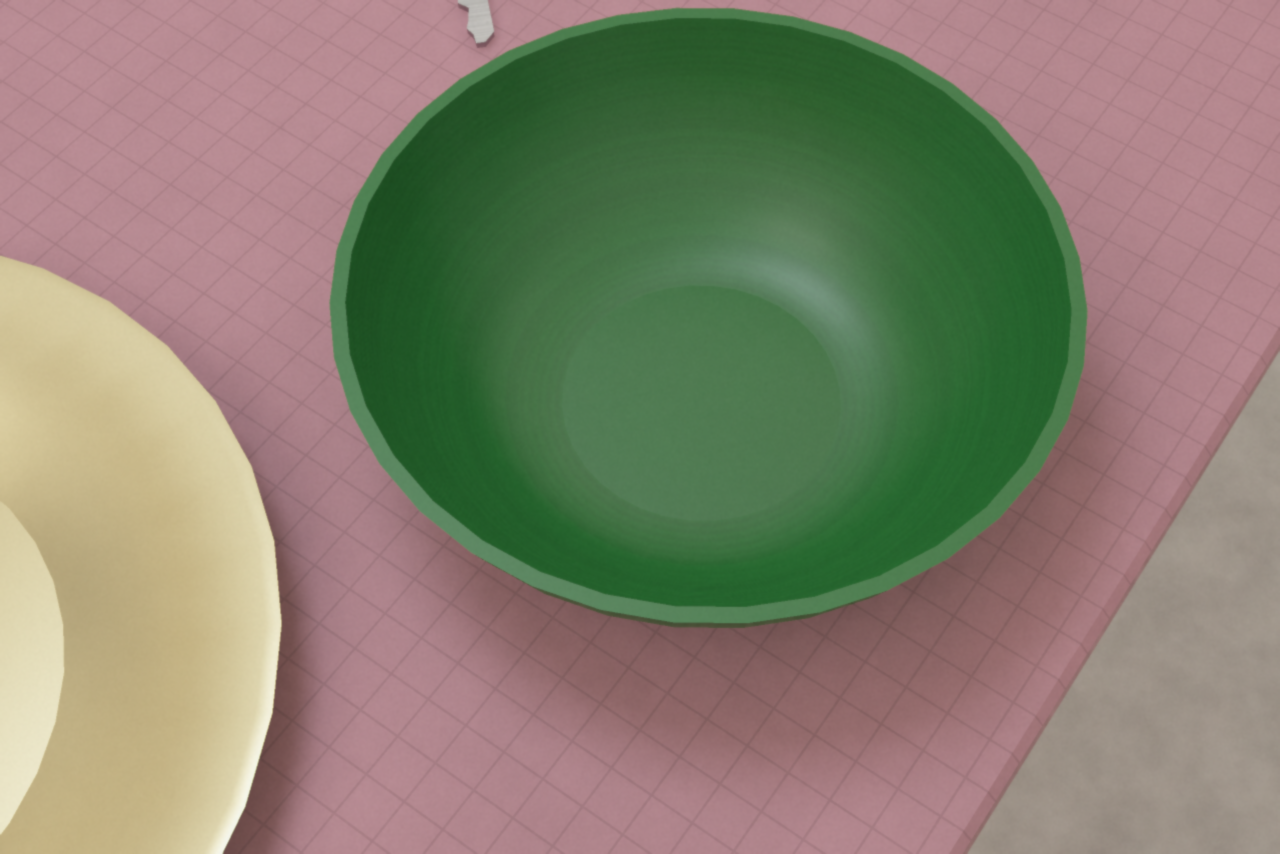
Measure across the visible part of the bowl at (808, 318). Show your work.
Actual span: about 14.2 cm
Edge pixels: (330, 318), (1086, 318)
Apparent span = 1086 - 330 = 756 px
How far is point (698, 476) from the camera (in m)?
0.35
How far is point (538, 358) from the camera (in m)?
0.37
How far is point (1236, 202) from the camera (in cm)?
39.6
